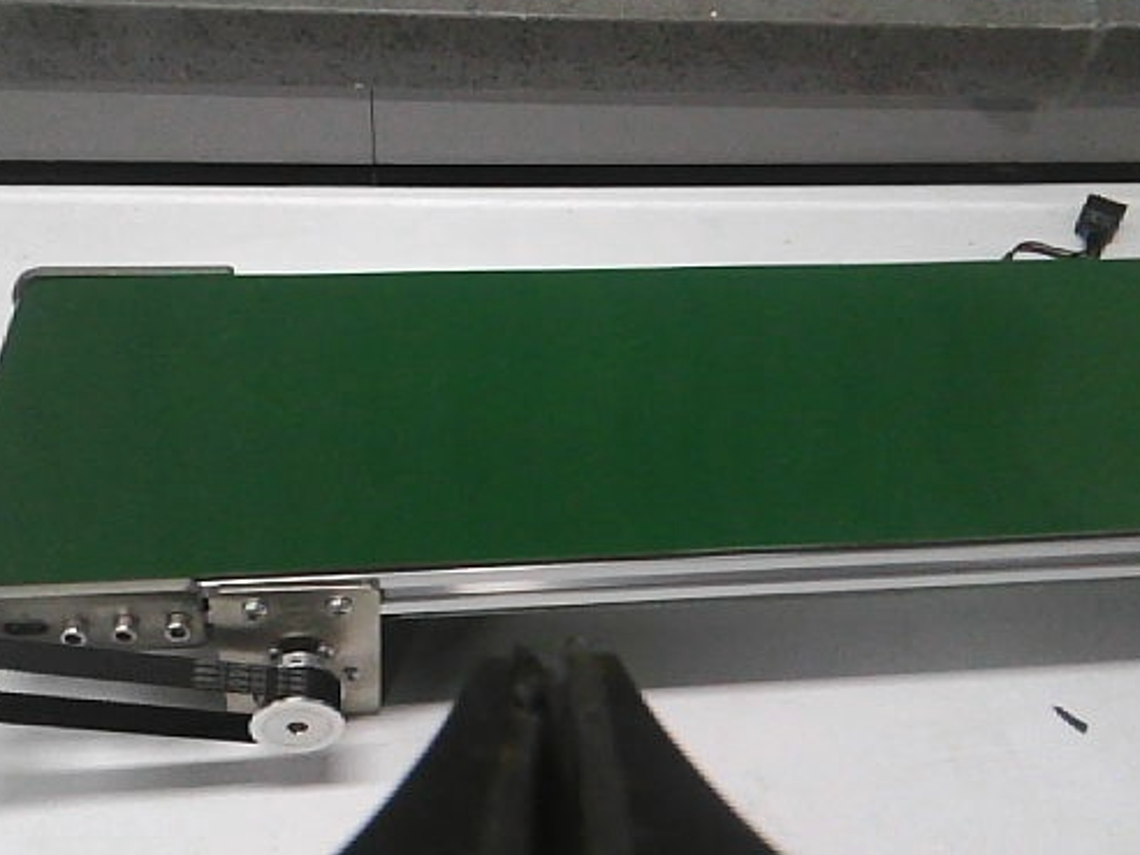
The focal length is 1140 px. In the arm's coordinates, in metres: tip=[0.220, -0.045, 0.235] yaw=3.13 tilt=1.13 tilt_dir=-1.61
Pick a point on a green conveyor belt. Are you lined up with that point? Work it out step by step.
Green conveyor belt: pixel (184, 427)
Spot straight below the gripper: below the picture
Gap right in the picture ≈ -0.104 m
Gap up in the picture ≈ 0.218 m
Picture right, in the arm's axes = (cos(yaw), sin(yaw)) = (cos(3.13), sin(3.13)) = (-1.000, 0.012)
Picture up, in the arm's axes = (-sin(yaw), cos(yaw)) = (-0.012, -1.000)
Move = gap right · picture right + gap up · picture up = -0.104 · (-1.000, 0.012) + 0.218 · (-0.012, -1.000) = (0.101, -0.219) m
Target = tip + move = (0.220, -0.045) + (0.101, -0.219) = (0.321, -0.264) m
Length of the move = √(0.101² + (-0.219)²) = 0.241 m
Lined up (within 0.02 m)? 0.241 ≥ 0.02, so no
